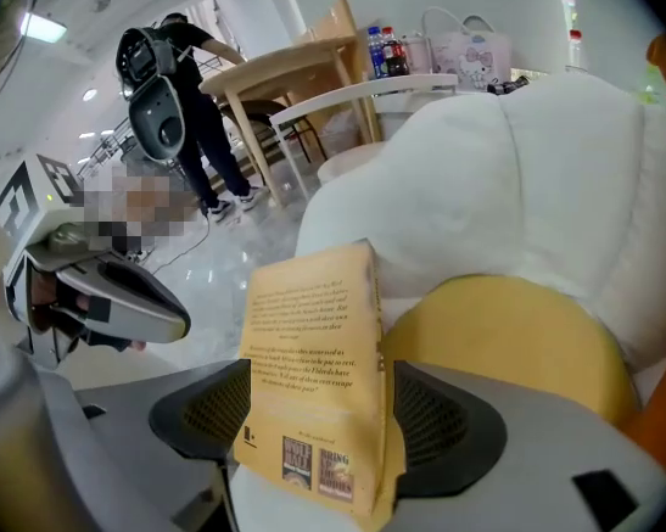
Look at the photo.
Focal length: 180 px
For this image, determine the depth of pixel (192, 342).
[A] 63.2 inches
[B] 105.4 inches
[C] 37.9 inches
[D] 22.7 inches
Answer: [D] 22.7 inches
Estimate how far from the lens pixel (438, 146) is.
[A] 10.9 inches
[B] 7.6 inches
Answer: [B] 7.6 inches
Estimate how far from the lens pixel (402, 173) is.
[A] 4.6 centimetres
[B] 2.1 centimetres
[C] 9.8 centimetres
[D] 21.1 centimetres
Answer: [D] 21.1 centimetres
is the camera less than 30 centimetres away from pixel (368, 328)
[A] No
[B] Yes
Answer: [B] Yes
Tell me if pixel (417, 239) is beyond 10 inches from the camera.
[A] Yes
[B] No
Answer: [B] No
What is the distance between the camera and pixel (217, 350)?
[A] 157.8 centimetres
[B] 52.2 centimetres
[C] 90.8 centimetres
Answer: [B] 52.2 centimetres
